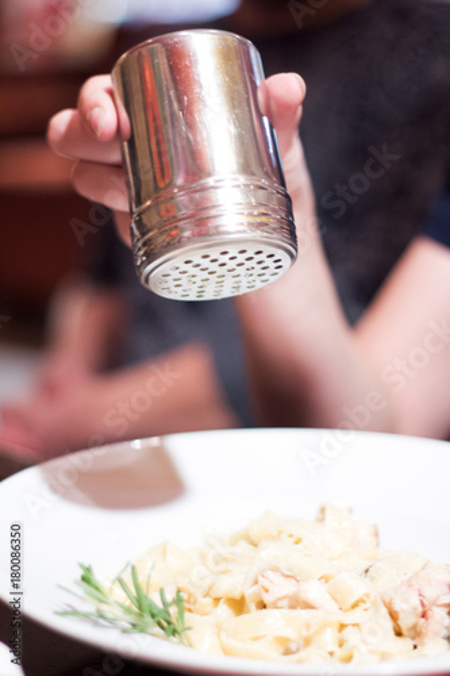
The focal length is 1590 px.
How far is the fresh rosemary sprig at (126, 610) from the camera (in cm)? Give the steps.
Endpoints: (79, 585), (185, 613)
Real size ≈ 3.7 cm
Size in the image = √((185 - 79)² + (613 - 585)²) = 110 px
Depth = focal length · real size / size in the image = 1590 · 3.7 / 110 = 53.5 cm
